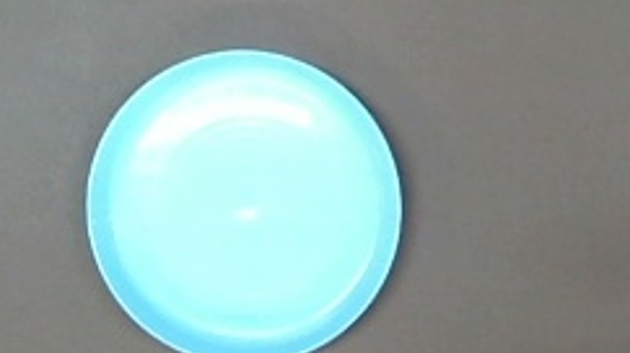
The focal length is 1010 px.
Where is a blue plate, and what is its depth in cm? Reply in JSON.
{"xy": [245, 211], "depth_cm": 60.6}
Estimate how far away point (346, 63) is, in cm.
60.4
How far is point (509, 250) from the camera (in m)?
0.611
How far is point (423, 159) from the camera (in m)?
0.608
